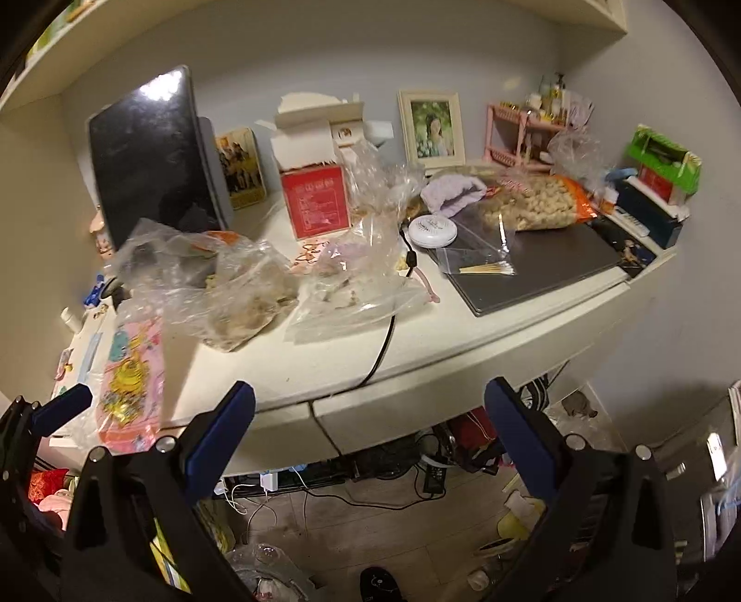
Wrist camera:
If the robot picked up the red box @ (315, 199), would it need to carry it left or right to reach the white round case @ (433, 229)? right
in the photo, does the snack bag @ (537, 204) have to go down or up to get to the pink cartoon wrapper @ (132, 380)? down
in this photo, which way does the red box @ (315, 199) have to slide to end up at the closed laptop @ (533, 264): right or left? right
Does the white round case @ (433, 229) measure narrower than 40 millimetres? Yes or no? No.
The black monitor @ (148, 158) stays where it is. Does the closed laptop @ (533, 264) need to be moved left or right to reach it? left
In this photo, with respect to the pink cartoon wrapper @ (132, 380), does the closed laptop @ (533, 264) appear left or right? right
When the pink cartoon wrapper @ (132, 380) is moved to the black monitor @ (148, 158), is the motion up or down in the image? up
